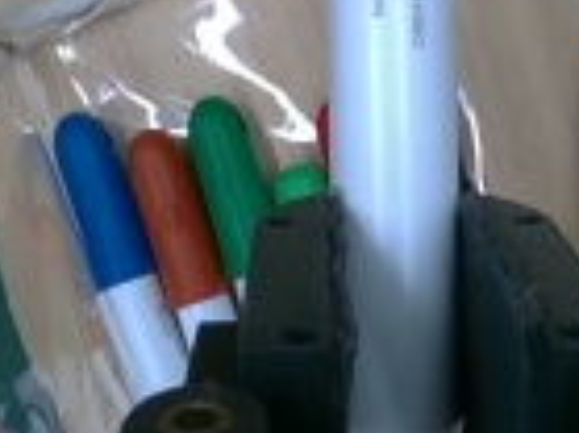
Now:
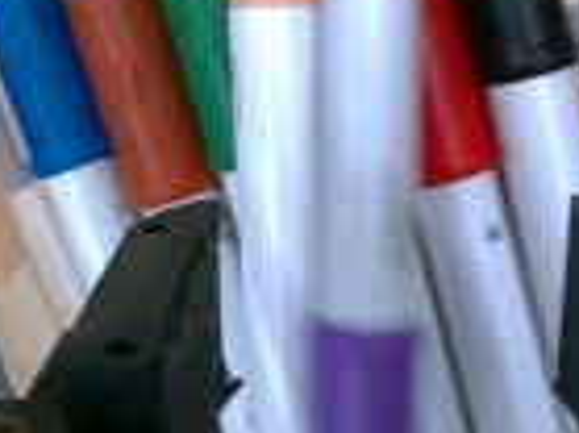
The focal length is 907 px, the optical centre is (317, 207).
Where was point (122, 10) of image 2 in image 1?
[166, 170]
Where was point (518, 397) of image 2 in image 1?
hidden
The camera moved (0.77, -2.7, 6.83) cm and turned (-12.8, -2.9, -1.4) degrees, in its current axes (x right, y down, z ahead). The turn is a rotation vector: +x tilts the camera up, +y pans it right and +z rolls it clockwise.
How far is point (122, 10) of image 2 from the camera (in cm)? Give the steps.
In image 1: (166, 170)
Lens distortion: small
Without the rotation = (166, 170) rotated by (12.8, 2.9, 1.4) degrees = (212, -41)
Disparity in x = 212 - 122 = 90 px
Pixels from centre = 212 - 317 = -105 px
Depth = (focal length * move right - pixels from centre * move ahead) / disparity = (907 * 0.77 - (-105) * 6.83) / 90 = (698.39 - (-717.15)) / 90 = 1415.54 / 90 = 15.7 cm
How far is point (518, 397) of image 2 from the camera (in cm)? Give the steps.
In image 1: hidden, so can't triangulate
Estimated depth ~ 15.5 cm
